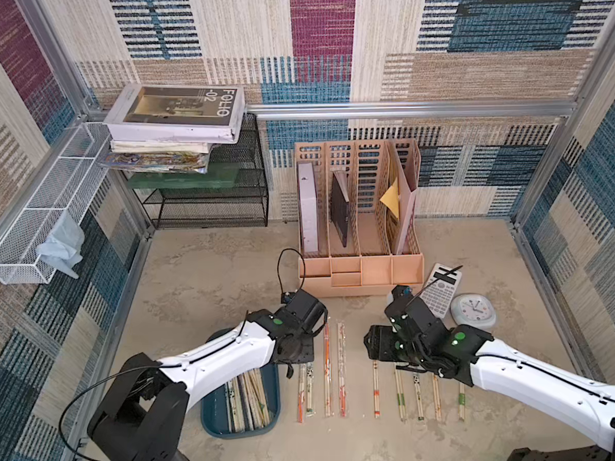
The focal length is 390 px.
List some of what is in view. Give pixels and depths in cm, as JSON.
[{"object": "black wire shelf rack", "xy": [246, 205], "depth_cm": 122.2}, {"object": "stack of colourful magazines", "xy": [131, 157], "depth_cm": 84.0}, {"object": "yellow paper folder", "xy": [389, 198], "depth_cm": 91.5}, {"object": "black notebook in organizer", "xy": [339, 187], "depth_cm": 107.0}, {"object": "crumpled pale blue cloth", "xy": [63, 248], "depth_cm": 67.6}, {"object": "white folio book", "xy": [201, 114], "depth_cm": 84.7}]
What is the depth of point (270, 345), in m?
0.602
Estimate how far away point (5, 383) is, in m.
0.716
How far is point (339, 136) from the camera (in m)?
1.055
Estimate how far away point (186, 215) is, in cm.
124.4
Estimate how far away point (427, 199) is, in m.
1.224
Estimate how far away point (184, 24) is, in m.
0.818
